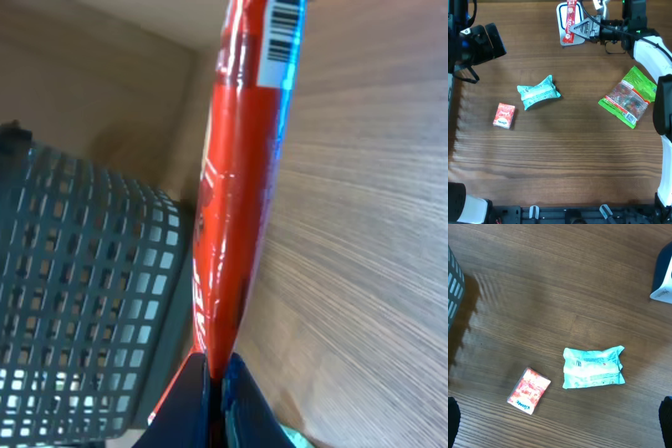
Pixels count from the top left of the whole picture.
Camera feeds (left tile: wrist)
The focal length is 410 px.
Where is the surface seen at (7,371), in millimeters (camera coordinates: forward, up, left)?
(455, -169, 249)

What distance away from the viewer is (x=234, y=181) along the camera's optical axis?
0.221 ft

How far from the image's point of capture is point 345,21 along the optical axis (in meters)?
0.358

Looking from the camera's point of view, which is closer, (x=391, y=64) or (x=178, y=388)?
(x=178, y=388)

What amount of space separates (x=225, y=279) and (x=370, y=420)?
0.210 m

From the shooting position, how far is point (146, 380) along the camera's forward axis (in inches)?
21.23

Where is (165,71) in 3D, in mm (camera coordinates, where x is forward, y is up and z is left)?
(808, 307, 119)

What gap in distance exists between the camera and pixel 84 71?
76.6 centimetres

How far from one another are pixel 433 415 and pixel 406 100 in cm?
19.0

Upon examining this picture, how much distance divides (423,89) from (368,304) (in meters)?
0.142

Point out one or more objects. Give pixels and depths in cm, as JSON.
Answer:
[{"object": "black-and-white barcode", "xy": [282, 35], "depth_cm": 6.4}]

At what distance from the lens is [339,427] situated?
0.254m

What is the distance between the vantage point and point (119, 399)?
0.530 m

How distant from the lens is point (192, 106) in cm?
75.0

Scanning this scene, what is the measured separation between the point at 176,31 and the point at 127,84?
0.139 metres

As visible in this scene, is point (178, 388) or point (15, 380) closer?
point (178, 388)

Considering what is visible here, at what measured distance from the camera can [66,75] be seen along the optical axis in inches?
29.94

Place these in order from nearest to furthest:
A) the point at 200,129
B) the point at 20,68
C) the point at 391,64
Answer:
the point at 391,64 < the point at 200,129 < the point at 20,68
